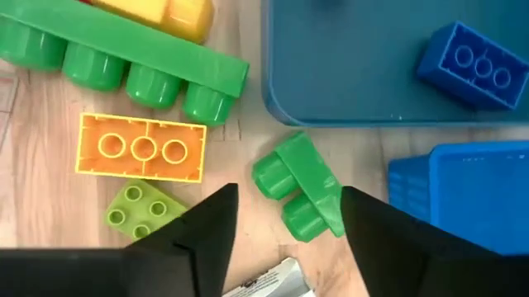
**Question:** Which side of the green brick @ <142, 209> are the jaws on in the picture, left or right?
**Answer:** right

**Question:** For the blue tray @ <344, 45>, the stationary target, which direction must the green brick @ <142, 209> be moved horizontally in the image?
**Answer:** right

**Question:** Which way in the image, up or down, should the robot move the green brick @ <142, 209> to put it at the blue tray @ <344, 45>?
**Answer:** up

